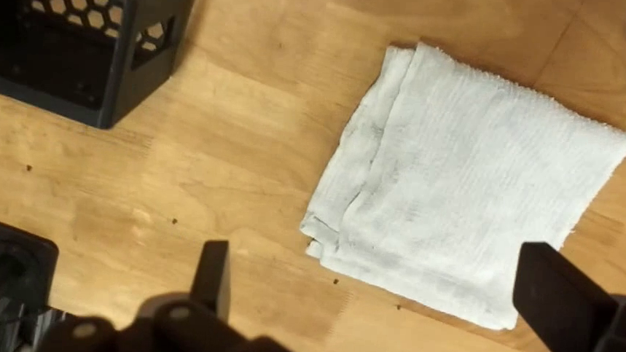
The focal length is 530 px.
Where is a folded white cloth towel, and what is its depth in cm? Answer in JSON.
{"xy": [476, 176], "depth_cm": 43.6}
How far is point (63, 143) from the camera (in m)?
0.470
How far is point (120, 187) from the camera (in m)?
0.483
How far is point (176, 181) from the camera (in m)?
0.475
